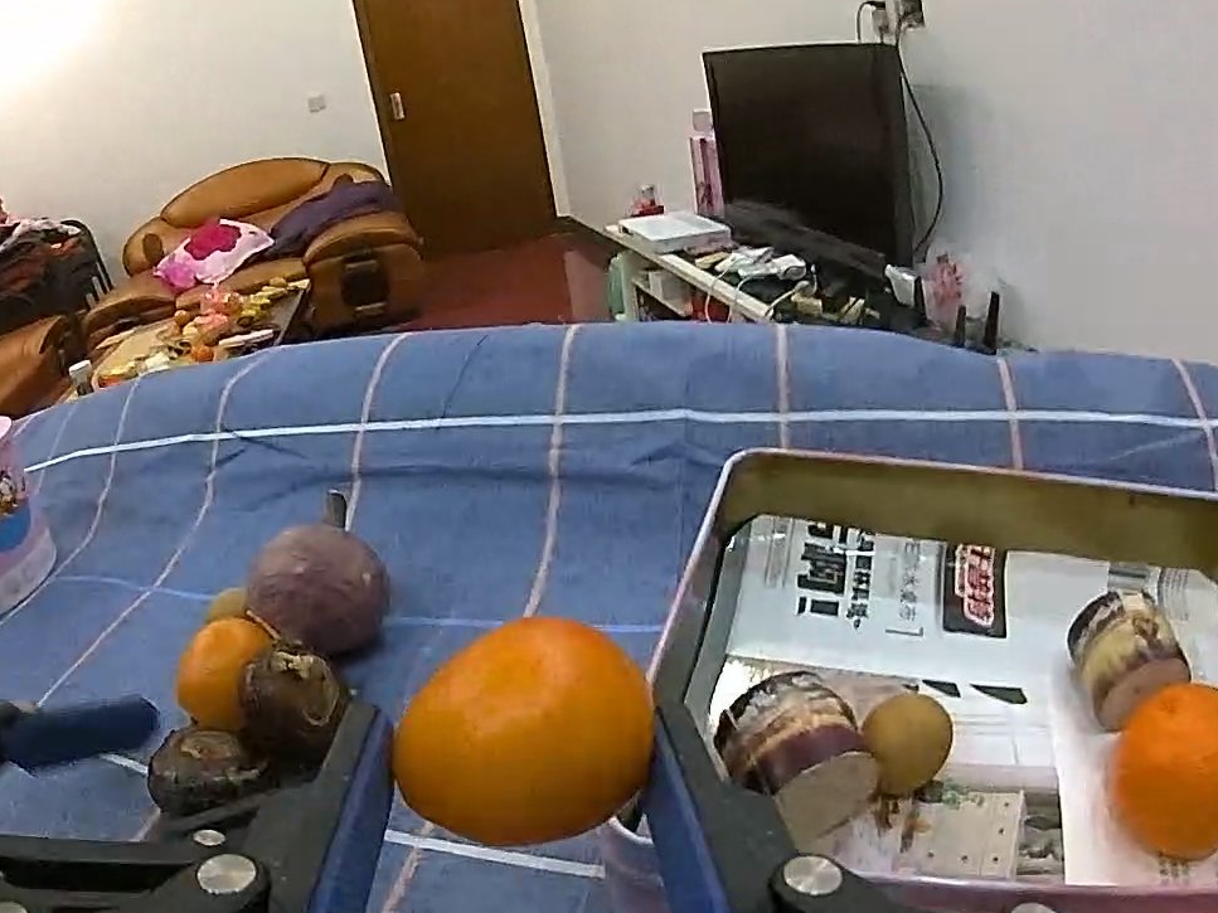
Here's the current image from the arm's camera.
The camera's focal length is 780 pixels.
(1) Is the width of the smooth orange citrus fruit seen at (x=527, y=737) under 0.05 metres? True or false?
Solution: True.
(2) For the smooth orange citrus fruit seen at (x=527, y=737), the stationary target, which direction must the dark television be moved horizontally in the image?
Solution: left
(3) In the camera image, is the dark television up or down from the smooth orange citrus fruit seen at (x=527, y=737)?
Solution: up
